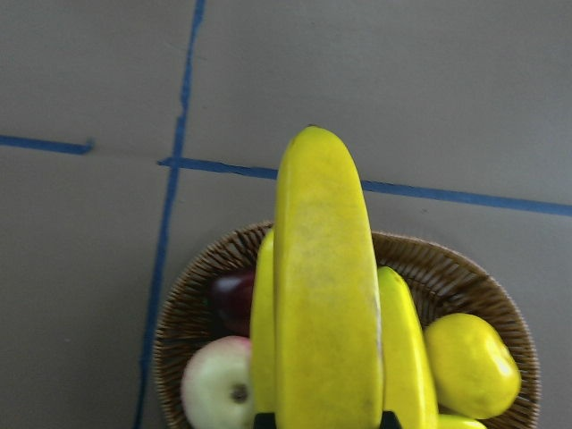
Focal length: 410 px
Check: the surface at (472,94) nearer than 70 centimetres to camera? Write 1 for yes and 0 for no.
1
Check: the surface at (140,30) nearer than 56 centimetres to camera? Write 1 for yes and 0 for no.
1
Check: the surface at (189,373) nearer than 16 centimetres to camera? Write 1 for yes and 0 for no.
0
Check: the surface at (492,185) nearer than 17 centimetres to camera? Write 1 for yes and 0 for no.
0
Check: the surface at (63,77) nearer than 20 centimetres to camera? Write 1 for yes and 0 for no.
0
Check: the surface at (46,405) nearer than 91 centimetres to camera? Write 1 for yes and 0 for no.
1
